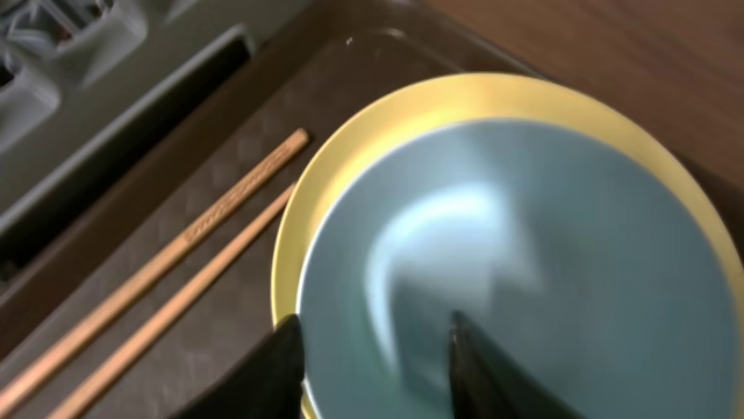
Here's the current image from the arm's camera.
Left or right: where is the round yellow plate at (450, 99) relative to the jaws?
Right.
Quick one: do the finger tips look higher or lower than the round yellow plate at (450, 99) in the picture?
Lower.
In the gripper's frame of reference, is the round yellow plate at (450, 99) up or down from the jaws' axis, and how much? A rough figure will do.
Up: 0.04 m.
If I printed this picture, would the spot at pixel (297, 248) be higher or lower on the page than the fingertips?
Higher.
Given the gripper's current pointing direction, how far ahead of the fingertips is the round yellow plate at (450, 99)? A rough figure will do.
0.11 m.
